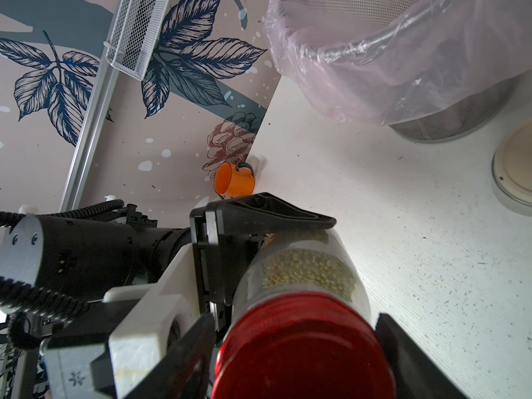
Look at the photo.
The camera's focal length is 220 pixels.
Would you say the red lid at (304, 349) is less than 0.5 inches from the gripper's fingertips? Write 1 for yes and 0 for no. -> 0
